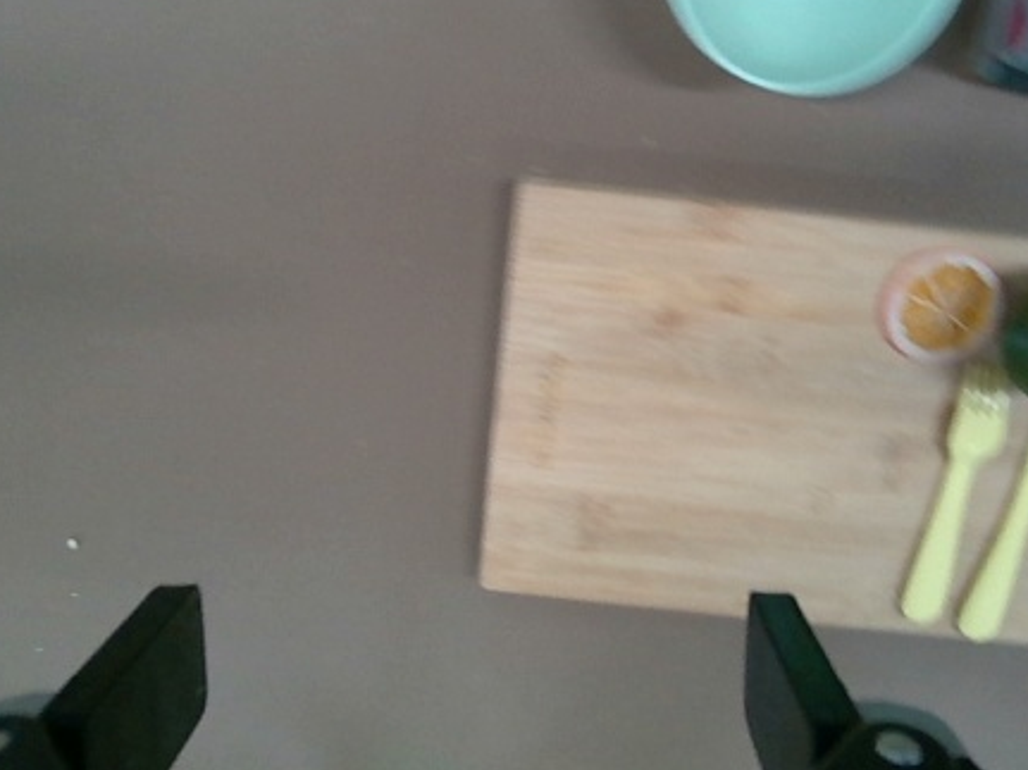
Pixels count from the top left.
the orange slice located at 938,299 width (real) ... 6 cm.
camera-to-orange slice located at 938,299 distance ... 46 cm.
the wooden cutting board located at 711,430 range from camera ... 49 cm.
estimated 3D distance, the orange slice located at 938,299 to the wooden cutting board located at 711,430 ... 13 cm.
